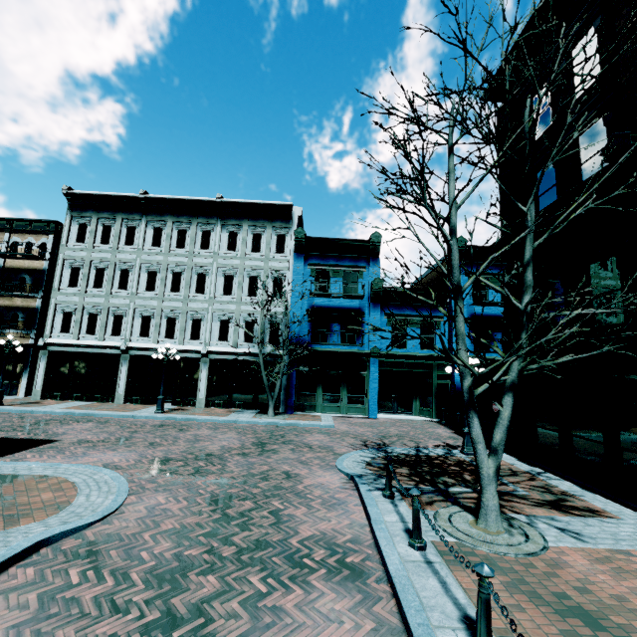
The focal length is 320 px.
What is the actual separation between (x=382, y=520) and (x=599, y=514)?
4958mm

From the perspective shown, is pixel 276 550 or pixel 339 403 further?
pixel 339 403

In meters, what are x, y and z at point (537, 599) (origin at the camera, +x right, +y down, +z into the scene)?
(2.85, 3.65, 4.14)

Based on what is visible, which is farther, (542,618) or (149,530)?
(149,530)

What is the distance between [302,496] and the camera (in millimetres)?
7348

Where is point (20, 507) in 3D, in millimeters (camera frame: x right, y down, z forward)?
(-5685, 3597, 6074)

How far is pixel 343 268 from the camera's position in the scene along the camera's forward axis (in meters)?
20.5

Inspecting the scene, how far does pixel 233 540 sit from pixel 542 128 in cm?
1515

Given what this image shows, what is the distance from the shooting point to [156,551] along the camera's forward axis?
4938 millimetres

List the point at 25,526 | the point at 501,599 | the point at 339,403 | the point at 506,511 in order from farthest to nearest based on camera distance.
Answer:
the point at 339,403
the point at 506,511
the point at 25,526
the point at 501,599

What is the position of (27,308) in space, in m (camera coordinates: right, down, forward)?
(-19.50, -0.70, 21.33)

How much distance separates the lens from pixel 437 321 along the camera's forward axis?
20.1 m

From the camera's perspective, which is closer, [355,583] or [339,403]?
[355,583]

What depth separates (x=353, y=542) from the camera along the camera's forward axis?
548cm

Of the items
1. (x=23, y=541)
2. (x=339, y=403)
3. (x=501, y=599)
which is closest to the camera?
(x=501, y=599)

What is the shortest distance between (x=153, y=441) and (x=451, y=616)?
430 inches

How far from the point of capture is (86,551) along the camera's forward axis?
15.9 feet

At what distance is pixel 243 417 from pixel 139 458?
745 centimetres

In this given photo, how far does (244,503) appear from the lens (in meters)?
6.82

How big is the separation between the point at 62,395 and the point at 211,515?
19.2m

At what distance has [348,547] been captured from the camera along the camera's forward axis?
5.32 metres

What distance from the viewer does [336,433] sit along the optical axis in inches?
575

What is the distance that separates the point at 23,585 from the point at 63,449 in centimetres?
735
